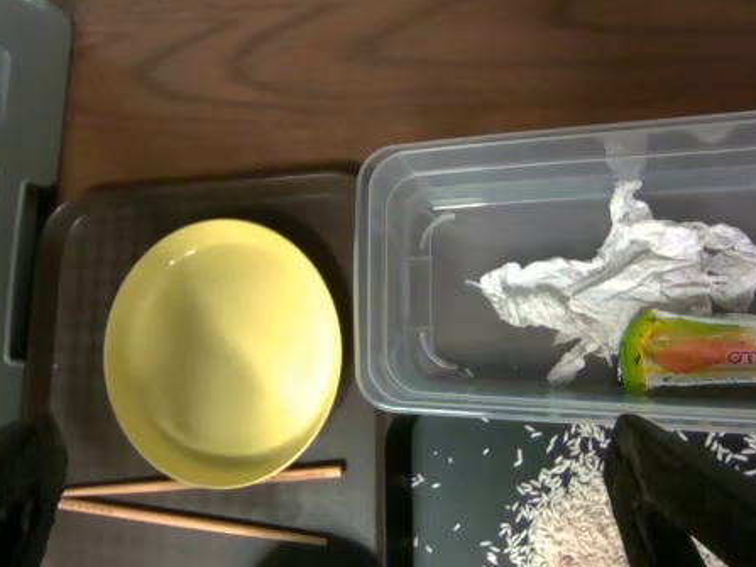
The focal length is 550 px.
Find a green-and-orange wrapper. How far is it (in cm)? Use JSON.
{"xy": [684, 349], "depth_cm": 28.7}
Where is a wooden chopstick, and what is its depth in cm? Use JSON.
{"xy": [142, 515], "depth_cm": 40.2}
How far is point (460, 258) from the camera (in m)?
0.36
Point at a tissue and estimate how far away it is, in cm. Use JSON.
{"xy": [680, 268], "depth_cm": 29.6}
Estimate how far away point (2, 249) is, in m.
0.43
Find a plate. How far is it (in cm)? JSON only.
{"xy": [222, 337], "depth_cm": 40.4}
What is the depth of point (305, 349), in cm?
38.3
